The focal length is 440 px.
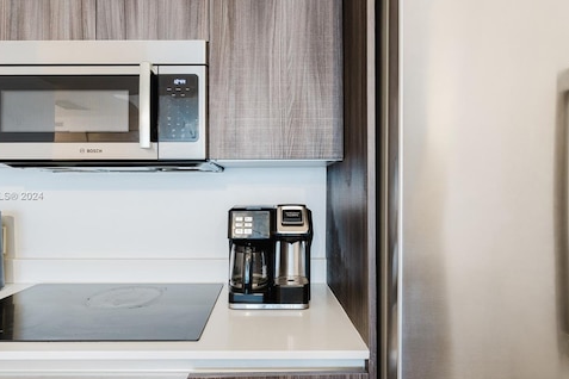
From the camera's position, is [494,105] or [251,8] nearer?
[494,105]

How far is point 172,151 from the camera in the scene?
1.24 m

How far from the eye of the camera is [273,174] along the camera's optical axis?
163 centimetres

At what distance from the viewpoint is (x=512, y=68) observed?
0.92 metres

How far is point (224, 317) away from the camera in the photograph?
1204 mm

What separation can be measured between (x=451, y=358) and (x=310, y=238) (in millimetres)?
543

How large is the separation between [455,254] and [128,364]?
0.75 meters

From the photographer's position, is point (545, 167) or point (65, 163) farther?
point (65, 163)

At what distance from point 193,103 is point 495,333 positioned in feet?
3.10

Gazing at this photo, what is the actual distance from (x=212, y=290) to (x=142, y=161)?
1.67ft

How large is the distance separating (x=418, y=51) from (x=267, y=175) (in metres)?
0.82

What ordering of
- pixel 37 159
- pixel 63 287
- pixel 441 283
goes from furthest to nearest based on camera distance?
pixel 63 287
pixel 37 159
pixel 441 283

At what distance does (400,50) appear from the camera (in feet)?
3.00

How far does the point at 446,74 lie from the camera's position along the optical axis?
92 cm

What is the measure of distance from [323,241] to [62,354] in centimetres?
95

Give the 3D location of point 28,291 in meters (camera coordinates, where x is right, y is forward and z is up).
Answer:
(-0.87, 1.46, -0.35)

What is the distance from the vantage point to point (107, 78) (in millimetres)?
1254

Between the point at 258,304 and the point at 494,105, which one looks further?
the point at 258,304

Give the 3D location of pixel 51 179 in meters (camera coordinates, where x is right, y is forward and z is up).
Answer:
(-0.87, 1.61, 0.04)

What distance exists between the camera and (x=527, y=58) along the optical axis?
918 millimetres

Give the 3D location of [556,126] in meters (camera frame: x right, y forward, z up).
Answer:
(0.55, 0.91, 0.13)

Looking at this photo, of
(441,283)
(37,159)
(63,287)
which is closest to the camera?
(441,283)

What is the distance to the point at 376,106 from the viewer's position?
3.37ft
